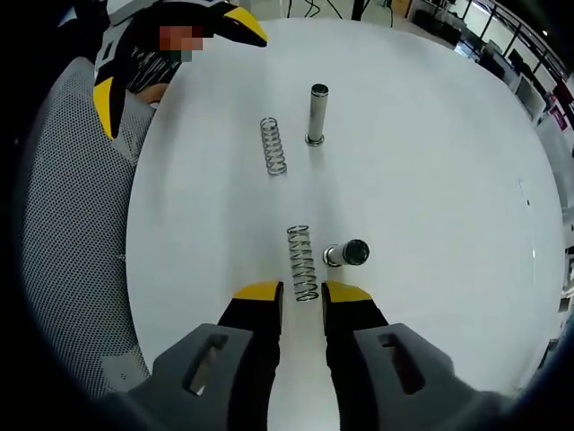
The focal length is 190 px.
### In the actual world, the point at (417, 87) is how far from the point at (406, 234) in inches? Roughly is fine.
About 10 inches.

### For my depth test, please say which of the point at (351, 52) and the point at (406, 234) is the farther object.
The point at (351, 52).

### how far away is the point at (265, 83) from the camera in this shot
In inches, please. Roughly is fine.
About 8 inches.

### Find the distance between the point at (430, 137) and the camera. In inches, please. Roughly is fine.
About 7 inches.

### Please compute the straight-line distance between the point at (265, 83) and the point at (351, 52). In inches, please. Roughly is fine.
About 7 inches.

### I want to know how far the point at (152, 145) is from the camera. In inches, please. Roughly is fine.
About 7 inches.

